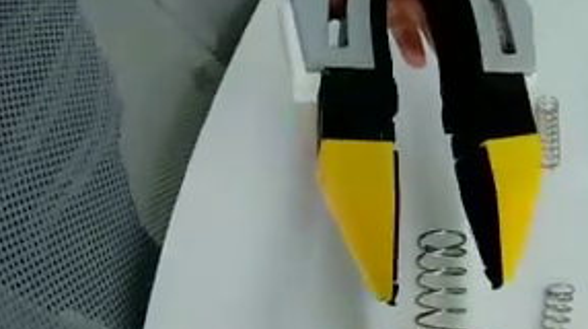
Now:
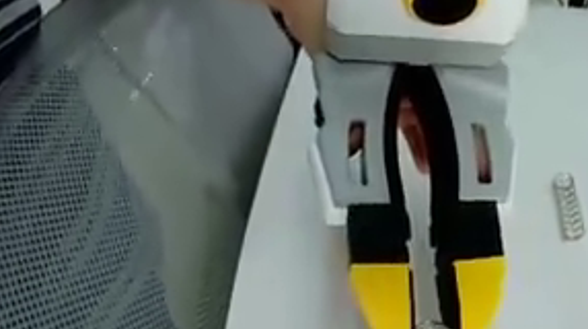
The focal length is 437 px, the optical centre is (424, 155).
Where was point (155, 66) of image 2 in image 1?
out of view
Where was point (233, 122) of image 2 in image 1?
[214, 3]
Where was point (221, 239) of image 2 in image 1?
[185, 122]
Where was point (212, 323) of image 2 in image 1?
[166, 210]
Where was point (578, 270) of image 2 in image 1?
[547, 200]
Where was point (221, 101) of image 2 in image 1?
out of view
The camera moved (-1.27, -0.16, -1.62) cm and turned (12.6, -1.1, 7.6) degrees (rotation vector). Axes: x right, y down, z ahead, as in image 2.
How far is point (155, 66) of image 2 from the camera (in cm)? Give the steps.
Same point in image 1: out of view, so can't triangulate
Depth ~ 28.6 cm
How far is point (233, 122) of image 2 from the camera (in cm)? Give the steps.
Same point in image 1: (214, 3)
Lens distortion: too large to triangulate
Depth ~ 35.8 cm
